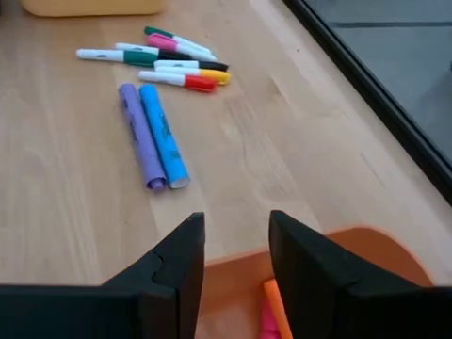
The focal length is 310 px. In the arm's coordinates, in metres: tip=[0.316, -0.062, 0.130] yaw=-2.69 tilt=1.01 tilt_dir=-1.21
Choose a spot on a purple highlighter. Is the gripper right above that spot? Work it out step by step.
Purple highlighter: pixel (140, 137)
Going straight down, the gripper lands at: (192, 311)
Error right in the picture ≈ -0.053 m
Error up in the picture ≈ 0.138 m
Picture right, in the arm's axes = (cos(yaw), sin(yaw)) = (cos(-2.69), sin(-2.69)) = (-0.900, -0.436)
Picture up, in the arm's axes = (-sin(yaw), cos(yaw)) = (0.436, -0.900)
Move = error right · picture right + error up · picture up = -0.053 · (-0.900, -0.436) + 0.138 · (0.436, -0.900) = (0.108, -0.101) m
Target = tip + move = (0.316, -0.062) + (0.108, -0.101) = (0.424, -0.163) m
Length of the move = √(0.108² + (-0.101)²) = 0.148 m
Lined up (within 0.02 m)? 0.148 ≥ 0.02, so no
